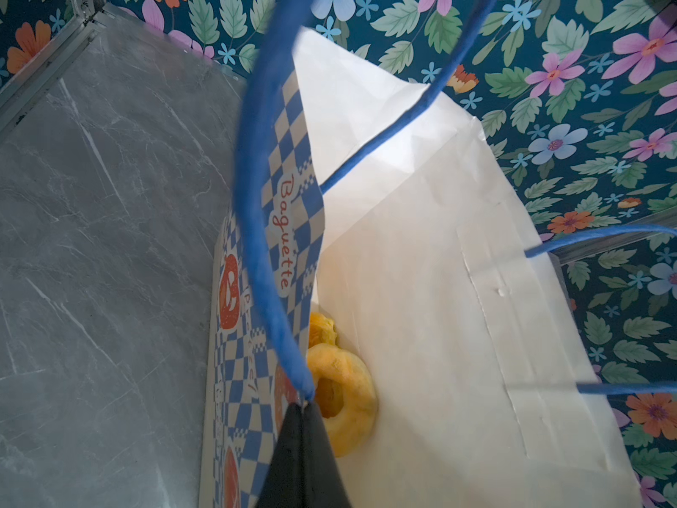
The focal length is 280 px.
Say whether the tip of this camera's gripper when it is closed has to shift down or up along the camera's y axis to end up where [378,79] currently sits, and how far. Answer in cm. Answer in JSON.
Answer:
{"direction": "up", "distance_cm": 14.6}

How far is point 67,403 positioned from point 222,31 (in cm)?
54.6

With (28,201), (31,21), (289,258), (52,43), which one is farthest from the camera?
(52,43)

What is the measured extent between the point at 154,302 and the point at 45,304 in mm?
99

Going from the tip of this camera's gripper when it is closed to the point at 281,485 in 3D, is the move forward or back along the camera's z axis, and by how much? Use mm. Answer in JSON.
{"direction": "back", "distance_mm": 33}

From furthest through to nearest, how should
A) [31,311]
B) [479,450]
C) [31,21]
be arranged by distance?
[31,21] → [31,311] → [479,450]

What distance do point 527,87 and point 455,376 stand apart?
20.12 inches

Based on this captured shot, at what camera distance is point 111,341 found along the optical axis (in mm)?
274

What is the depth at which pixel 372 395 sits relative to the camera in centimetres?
30.8

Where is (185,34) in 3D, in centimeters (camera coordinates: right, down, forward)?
(-27.1, -36.3, 47.4)

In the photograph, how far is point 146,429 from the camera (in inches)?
10.40

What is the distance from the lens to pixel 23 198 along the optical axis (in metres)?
0.28

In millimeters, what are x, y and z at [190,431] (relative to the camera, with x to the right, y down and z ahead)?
(-158, 176, 283)

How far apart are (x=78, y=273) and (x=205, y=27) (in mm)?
430

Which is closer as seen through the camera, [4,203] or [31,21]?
[4,203]

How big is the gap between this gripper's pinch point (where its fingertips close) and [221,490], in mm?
119

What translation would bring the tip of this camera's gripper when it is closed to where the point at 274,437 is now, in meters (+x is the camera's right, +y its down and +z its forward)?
(-0.013, 0.014, 0.013)

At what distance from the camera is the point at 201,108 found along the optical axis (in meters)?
0.44

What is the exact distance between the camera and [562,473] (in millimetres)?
173

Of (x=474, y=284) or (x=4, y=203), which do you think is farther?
(x=4, y=203)

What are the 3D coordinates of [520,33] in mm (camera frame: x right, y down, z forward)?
(267, -308, 461)

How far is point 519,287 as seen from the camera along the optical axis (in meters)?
0.20

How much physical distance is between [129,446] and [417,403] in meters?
0.28

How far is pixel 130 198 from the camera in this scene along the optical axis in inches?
13.13

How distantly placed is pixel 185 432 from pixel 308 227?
0.29 meters

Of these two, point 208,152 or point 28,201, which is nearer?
point 28,201

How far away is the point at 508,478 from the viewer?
19.2 centimetres
